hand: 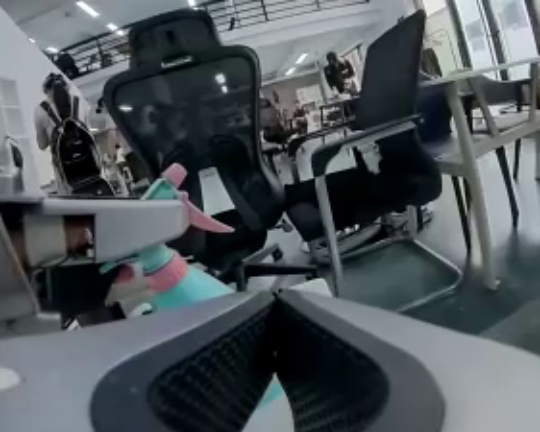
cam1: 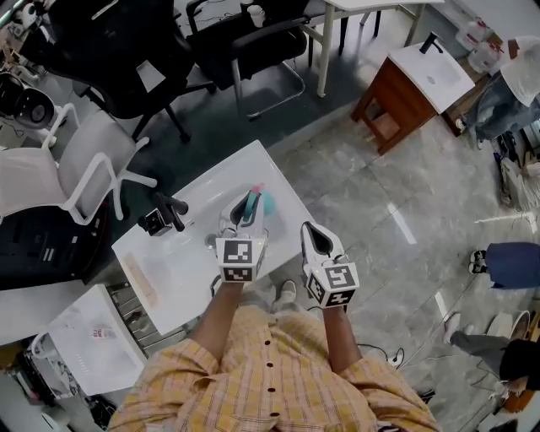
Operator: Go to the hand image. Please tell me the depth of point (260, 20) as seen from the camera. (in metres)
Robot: 4.96 m
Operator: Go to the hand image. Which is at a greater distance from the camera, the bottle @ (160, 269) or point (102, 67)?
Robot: point (102, 67)
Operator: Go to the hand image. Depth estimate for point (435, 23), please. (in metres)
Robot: 3.70 m
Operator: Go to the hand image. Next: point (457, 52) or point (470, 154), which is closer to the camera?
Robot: point (470, 154)
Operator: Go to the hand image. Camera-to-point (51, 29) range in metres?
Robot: 4.58 m
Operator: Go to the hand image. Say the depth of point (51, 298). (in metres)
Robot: 0.15 m
